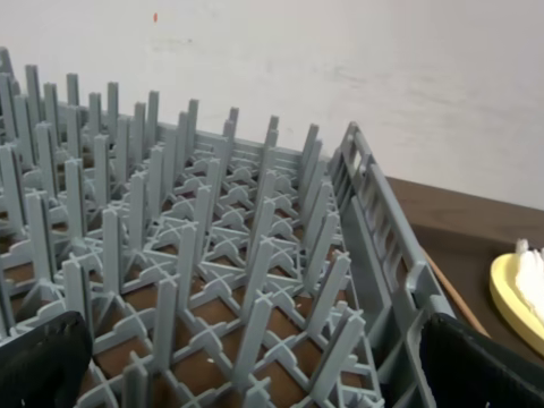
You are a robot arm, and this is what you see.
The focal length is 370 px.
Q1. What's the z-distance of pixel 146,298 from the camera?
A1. The camera sees pixel 146,298 at a depth of 297 mm.

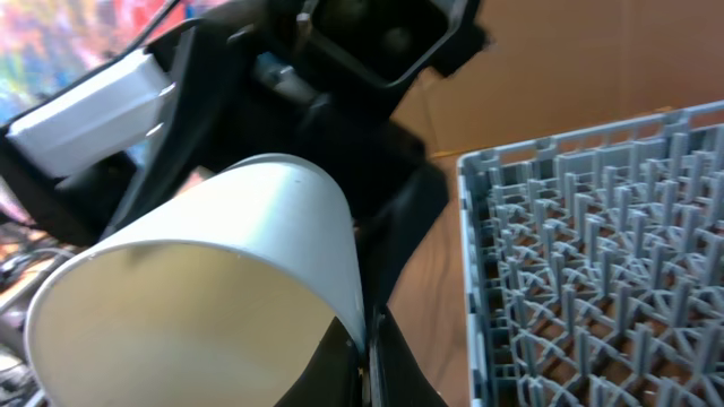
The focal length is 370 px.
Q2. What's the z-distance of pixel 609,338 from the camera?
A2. The camera sees pixel 609,338 at a depth of 425 mm.

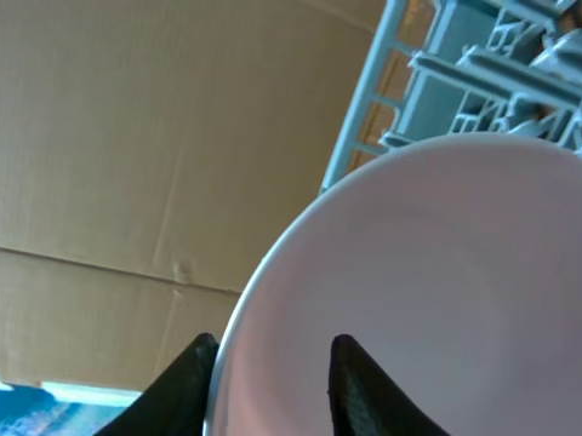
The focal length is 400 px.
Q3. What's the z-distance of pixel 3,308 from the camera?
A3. The camera sees pixel 3,308 at a depth of 503 mm.

